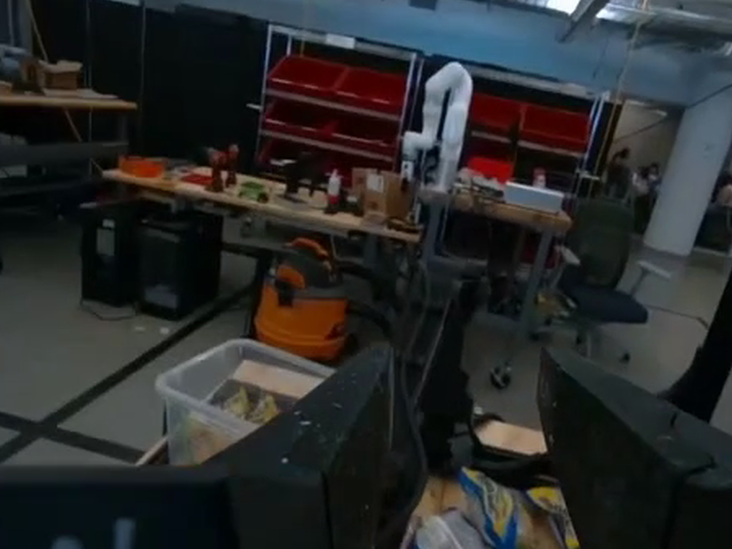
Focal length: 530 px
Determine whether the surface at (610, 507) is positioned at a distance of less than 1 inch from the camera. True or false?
False.
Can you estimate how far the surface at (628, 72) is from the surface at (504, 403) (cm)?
I'd say 387.6 centimetres.
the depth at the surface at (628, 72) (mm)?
About 4914 millimetres.
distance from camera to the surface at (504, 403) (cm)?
Around 278.7 centimetres.
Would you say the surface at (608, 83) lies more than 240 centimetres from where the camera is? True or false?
True.
